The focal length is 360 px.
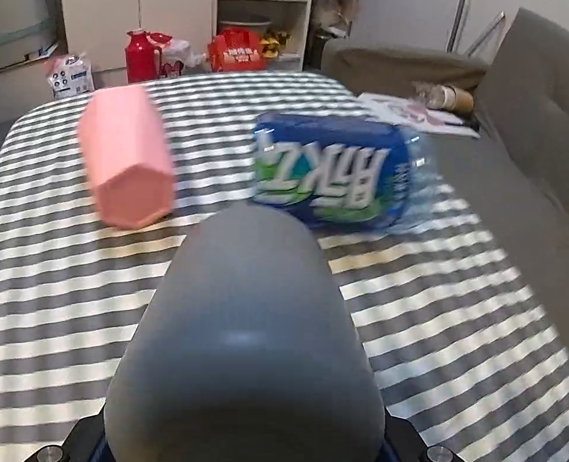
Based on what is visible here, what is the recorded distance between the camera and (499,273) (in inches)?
9.39

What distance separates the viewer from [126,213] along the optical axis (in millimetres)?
203

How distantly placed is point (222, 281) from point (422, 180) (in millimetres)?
163

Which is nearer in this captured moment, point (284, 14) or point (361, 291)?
point (361, 291)

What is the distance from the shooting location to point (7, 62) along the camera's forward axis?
1.173m

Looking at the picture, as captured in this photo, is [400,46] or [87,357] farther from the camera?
[400,46]

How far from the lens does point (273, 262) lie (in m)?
0.097

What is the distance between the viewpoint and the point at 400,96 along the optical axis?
998mm

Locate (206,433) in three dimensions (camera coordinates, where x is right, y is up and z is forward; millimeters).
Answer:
(-15, -40, 62)

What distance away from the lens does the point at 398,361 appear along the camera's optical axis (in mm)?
177

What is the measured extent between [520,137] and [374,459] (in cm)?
108.8

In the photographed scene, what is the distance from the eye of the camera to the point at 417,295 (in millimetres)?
210

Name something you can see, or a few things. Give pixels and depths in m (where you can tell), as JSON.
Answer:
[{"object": "blue-labelled water bottle", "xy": [340, 171]}, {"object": "grey cup", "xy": [245, 359], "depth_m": 0.063}, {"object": "checked table", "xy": [463, 312], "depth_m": 0.205}, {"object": "pink hexagonal cup", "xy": [128, 165], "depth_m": 0.184}]

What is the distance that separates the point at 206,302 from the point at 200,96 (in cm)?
33.7

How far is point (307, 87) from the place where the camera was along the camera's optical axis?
0.412 m

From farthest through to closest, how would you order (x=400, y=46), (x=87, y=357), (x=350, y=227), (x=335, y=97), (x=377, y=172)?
1. (x=400, y=46)
2. (x=335, y=97)
3. (x=350, y=227)
4. (x=377, y=172)
5. (x=87, y=357)

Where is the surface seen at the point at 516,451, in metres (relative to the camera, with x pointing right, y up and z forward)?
(0.136, -0.113, 0.143)

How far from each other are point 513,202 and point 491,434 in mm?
735
